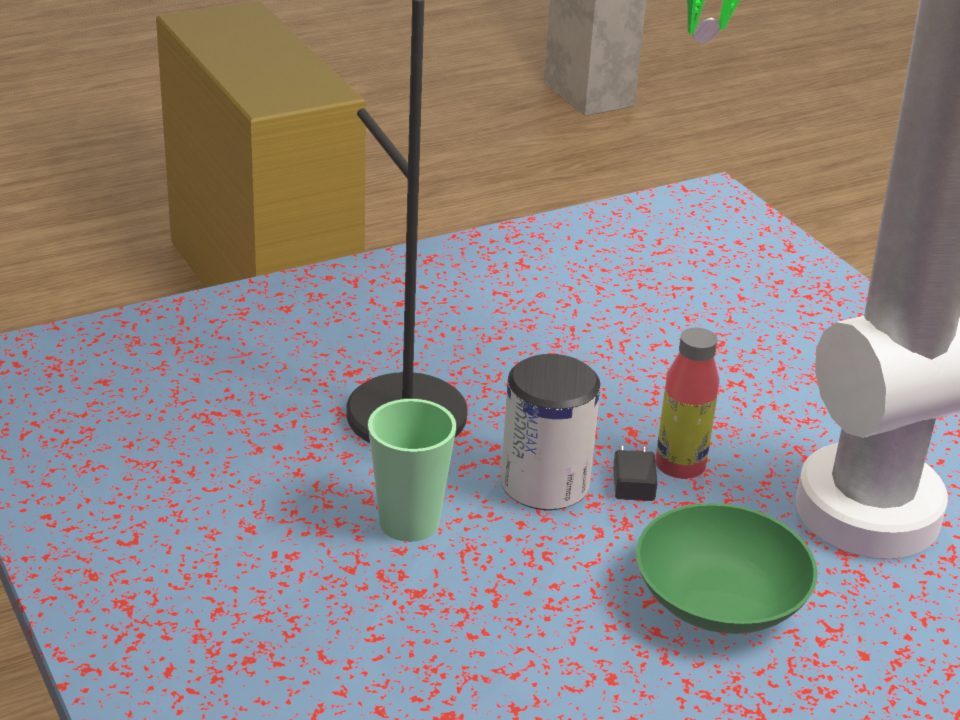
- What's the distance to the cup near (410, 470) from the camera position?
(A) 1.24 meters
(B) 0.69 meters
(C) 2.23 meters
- (A) 1.24 meters
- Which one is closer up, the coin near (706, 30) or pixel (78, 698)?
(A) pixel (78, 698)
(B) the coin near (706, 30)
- (A) pixel (78, 698)
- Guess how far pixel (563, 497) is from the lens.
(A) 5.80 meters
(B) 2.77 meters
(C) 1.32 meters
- (C) 1.32 meters
